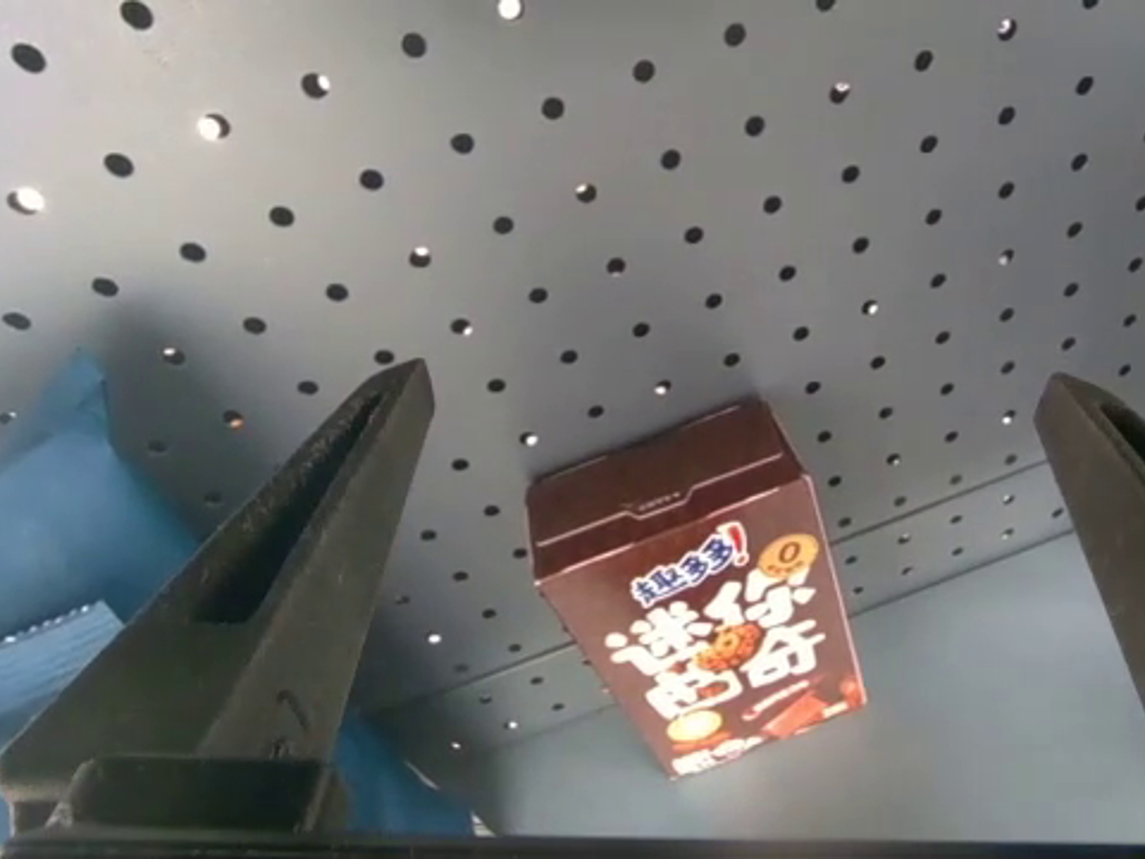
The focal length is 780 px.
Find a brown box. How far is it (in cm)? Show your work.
Location: (685, 576)
Opposite edges: (579, 640), (826, 547)
Apparent size = √((826 - 579)² + (640 - 547)²) = 264 px
True size ≈ 8.8 cm
Distance from the camera = focal length · true size / apparent size = 780 · 8.8 / 264 = 26.0 cm
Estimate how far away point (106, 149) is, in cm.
18.5
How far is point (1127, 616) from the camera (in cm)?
10.2
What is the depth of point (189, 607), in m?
0.08
